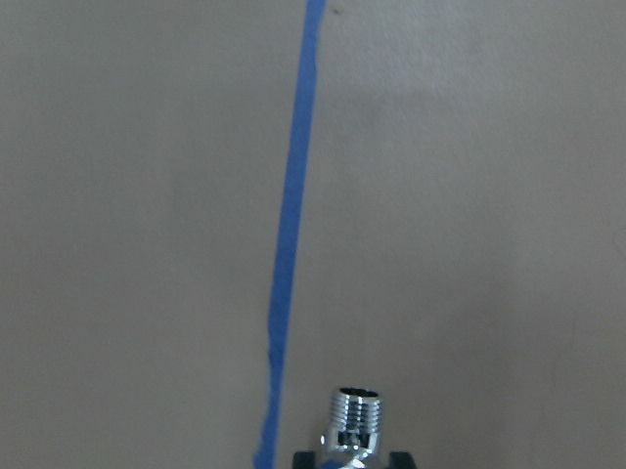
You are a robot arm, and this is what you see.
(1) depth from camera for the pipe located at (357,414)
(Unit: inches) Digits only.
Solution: 6.6
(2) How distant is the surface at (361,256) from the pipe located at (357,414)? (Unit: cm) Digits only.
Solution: 7.7
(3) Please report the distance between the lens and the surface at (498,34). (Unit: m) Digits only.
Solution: 0.234
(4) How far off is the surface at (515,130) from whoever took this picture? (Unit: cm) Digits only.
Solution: 22.6
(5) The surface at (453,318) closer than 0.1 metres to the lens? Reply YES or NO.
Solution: NO
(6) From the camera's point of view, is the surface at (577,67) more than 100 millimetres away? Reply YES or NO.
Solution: YES
